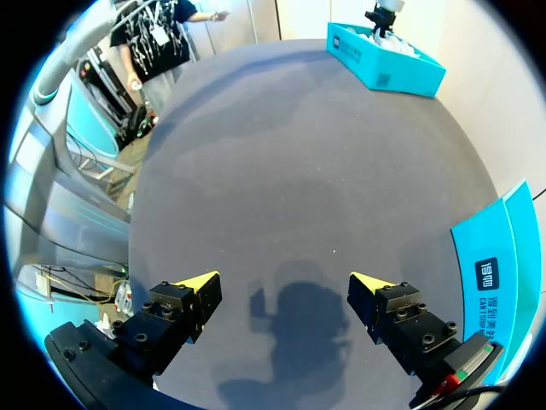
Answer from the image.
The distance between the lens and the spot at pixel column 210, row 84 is 17.8 inches.
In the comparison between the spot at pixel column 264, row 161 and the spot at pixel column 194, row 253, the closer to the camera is the spot at pixel column 194, row 253.
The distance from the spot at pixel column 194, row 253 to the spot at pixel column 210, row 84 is 20.9 inches.
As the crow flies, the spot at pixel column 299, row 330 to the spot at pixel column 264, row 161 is 10.9 inches.
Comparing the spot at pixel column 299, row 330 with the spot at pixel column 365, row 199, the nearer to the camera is the spot at pixel column 299, row 330.
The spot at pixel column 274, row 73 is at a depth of 17.1 inches.
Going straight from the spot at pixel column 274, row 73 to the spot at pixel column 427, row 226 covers 22.1 inches.
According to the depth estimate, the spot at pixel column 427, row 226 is 9.5 inches from the camera.
